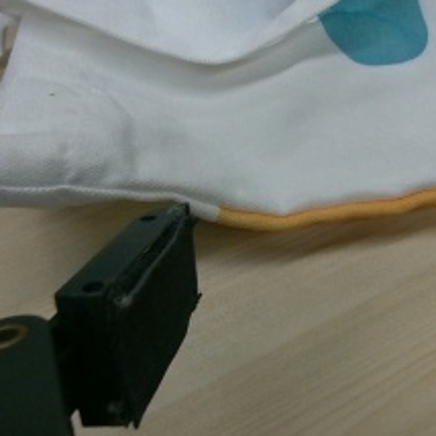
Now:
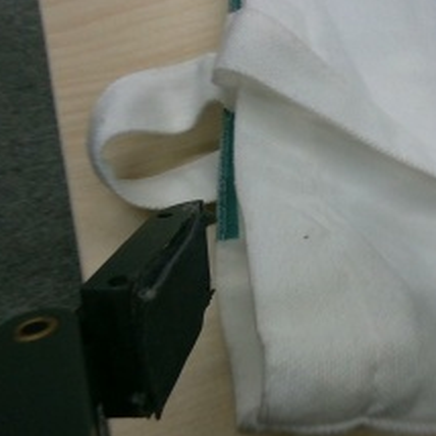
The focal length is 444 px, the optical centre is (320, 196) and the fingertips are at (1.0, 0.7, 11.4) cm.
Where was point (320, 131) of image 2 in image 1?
[95, 40]
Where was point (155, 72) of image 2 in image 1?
out of view
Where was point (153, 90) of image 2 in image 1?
out of view
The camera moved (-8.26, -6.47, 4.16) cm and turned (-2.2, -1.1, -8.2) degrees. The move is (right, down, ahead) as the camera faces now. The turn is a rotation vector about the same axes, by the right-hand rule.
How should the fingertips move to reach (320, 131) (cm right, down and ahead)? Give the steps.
Same point in image 1: (95, 40)
Lens distortion: small
With the camera's turn undone = (95, 40) rotated by (2.2, 1.1, 8.2) degrees = (128, -8)
Parallax in x = 128 - 320 = -192 px
Pixels from centre = 128 - 320 = -192 px
Depth = (focal length · move right - pixels from centre · move ahead) / parallax = (444 · (-8.26) - (-192) · 4.16) / (-192) = (-3667.44 - (-798.72)) / (-192) = -2868.72 / (-192) = 14.9 cm
Right of the camera = (x - centre x) · depth / focal length = (320 - 320) · 14.9 / 444 = 0.0 cm
Down from the camera = (y - centre y) · depth / focal length = (131 - 196) · 14.9 / 444 = -2.2 cm
From the fingertips = (right, down, depth) - fingertips = (0.0, -2.2, 14.9) - (1.0, 0.7, 11.4) = (-1.0, -2.9, 3.5) cm
Between the fingers? no
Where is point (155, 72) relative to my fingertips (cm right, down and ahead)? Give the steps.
Same point in image 1: out of view, so can't triangulate
Estimated depth ≈ 16.1 cm
Right of the camera = (x - centre x) · depth / focal length = (155 - 320) · 16.1 / 444 = -6.0 cm
Down from the camera = (y - centre y) · depth / focal length = (72 - 196) · 16.1 / 444 = -4.5 cm
From the fingertips = (right, down, depth) - fingertips = (-6.0, -4.5, 16.1) - (1.0, 0.7, 11.4) = (-7.0, -5.2, 4.7) cm
Between the fingers? no
